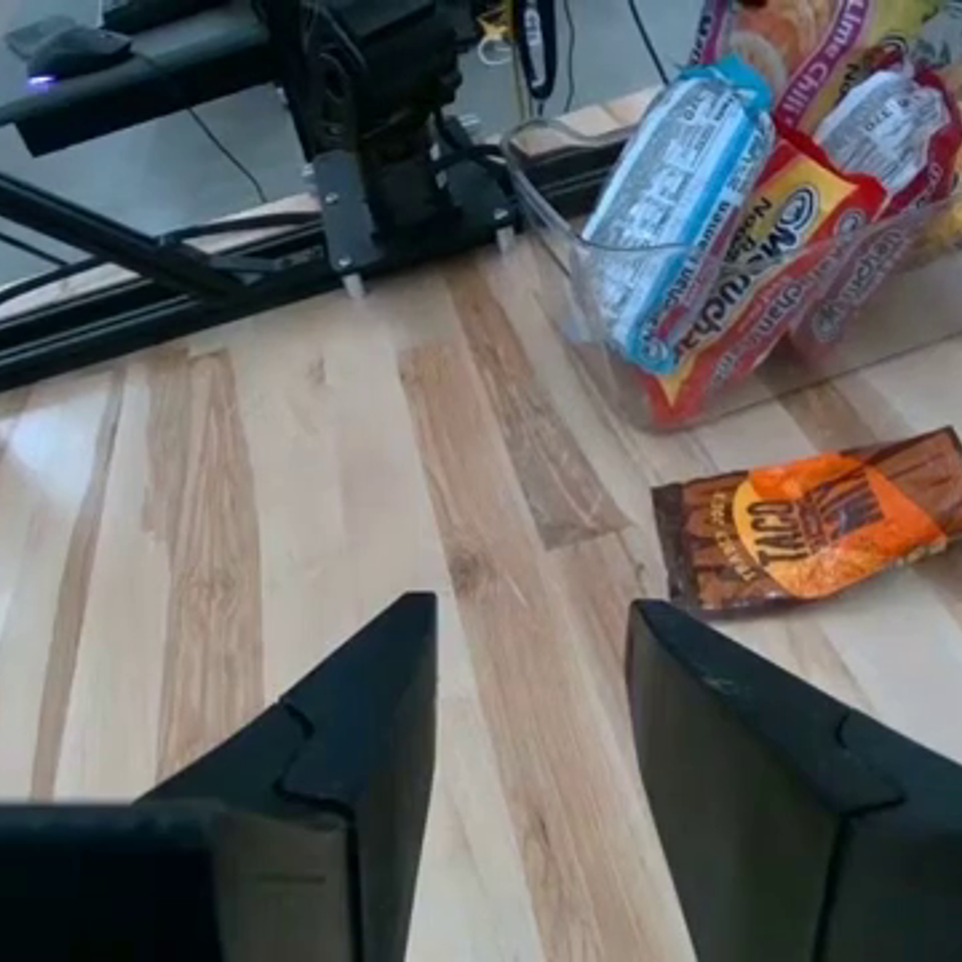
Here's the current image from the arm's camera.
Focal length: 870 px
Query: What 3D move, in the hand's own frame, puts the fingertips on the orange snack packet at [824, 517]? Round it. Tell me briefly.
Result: It's 14 cm right, 8 cm down and 23 cm forward.
